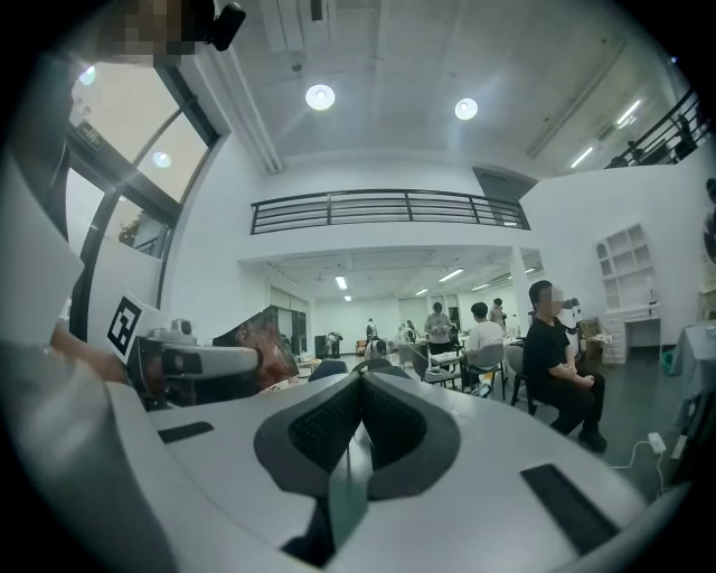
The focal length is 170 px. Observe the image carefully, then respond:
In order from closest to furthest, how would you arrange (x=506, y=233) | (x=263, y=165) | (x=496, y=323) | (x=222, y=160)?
(x=496, y=323)
(x=222, y=160)
(x=506, y=233)
(x=263, y=165)

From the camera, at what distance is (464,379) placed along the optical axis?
83.59 inches

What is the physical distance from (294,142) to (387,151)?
231.8 cm

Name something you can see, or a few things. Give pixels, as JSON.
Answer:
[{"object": "tea bag packet", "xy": [265, 344]}]

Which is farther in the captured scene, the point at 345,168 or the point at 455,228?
the point at 345,168

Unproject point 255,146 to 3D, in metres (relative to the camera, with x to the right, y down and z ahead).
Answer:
(-2.397, -3.267, 2.822)

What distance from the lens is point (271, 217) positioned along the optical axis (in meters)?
3.21

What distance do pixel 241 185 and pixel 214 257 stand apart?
1.75m

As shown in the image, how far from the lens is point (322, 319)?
21.699ft

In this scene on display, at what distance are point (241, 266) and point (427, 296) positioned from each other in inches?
258.70

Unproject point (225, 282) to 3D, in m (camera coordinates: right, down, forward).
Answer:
(-2.330, -0.097, 2.473)

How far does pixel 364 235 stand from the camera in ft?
9.43

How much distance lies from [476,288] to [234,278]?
8.70 meters

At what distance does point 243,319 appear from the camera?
2875 millimetres

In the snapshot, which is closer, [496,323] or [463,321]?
[496,323]

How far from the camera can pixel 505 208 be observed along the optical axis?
3406 millimetres

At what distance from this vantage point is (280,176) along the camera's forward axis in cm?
360.9

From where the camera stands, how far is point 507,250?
3042mm
